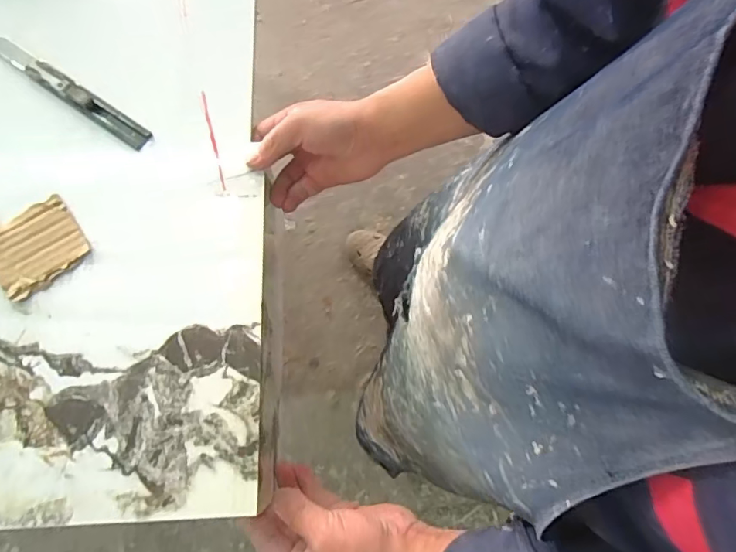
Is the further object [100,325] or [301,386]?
[301,386]

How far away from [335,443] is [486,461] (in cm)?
90.4

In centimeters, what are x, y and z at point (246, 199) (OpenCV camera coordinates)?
(-10.9, -6.8, 45.0)

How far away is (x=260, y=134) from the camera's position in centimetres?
47.4

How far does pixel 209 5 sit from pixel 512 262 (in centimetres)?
44.8

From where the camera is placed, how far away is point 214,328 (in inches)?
16.20

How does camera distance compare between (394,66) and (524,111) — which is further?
(394,66)

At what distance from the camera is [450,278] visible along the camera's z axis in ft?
1.122

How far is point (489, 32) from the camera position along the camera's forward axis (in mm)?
383

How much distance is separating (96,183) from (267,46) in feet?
4.366

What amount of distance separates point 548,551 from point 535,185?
252 mm

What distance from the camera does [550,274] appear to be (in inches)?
8.81

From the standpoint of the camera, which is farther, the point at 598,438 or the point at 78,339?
the point at 78,339

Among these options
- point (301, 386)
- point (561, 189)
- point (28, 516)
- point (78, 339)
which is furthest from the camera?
point (301, 386)

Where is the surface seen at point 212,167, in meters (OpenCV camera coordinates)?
(-0.141, -0.099, 0.458)

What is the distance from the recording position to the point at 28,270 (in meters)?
0.411

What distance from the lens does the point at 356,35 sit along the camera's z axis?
1683mm

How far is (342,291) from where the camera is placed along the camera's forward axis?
4.448 ft

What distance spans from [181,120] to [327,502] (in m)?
0.376

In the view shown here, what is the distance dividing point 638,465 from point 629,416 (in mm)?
22

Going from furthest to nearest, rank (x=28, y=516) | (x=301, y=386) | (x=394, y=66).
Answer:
(x=394, y=66) > (x=301, y=386) > (x=28, y=516)

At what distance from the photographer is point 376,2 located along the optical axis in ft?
5.733

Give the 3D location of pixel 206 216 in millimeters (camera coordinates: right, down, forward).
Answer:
(-144, -53, 447)
